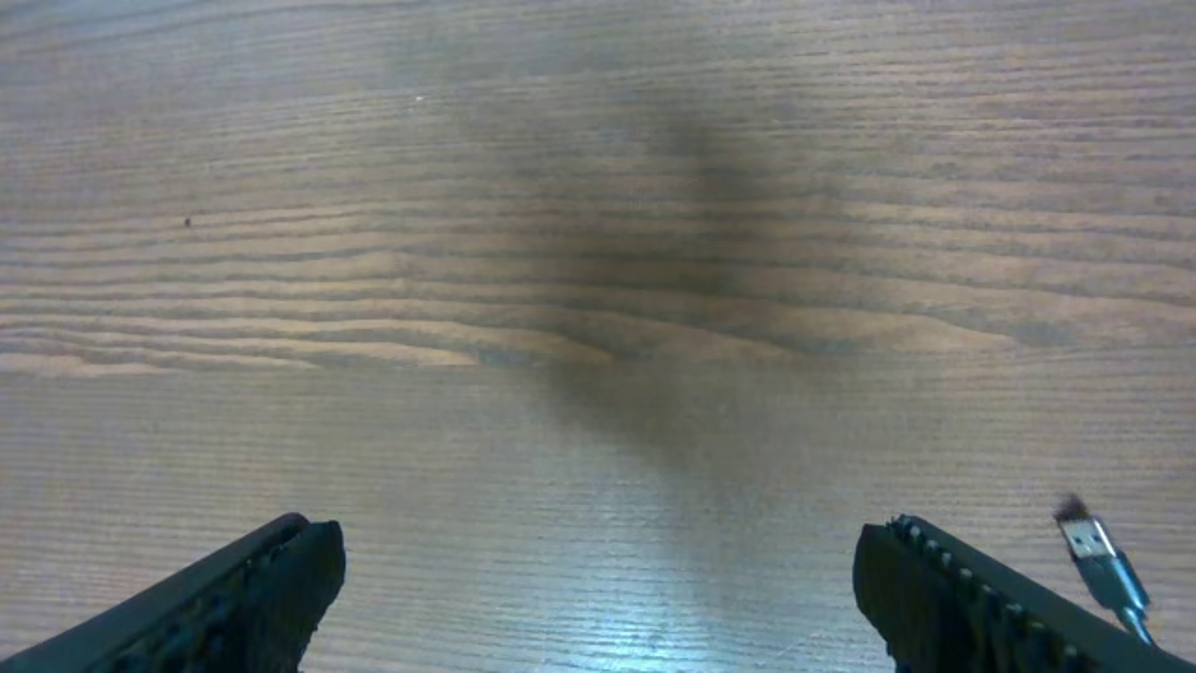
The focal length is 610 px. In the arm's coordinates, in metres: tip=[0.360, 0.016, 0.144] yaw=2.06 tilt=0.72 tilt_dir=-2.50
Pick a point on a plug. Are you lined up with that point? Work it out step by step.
Plug: at (1096, 548)
Where the gripper would land if lowered vertically: (649, 520)
Offset right in the picture ~ 0.161 m
Offset up in the picture ~ -0.009 m
Picture right, in the arm's axes = (cos(yaw), sin(yaw)) = (cos(2.06), sin(2.06)) = (-0.470, 0.883)
Picture up, in the arm's axes = (-sin(yaw), cos(yaw)) = (-0.883, -0.470)
Move = offset right * picture right + offset up * picture up = 0.161 * (-0.470, 0.883) + (-0.009) * (-0.883, -0.470) = (-0.068, 0.146) m
Target = tip + move = (0.360, 0.016) + (-0.068, 0.146) = (0.292, 0.162) m
Length of the move = sqrt((-0.068)**2 + 0.146**2) = 0.161 m
Lined up (within 0.02 m)? 0.161 >= 0.02, so no
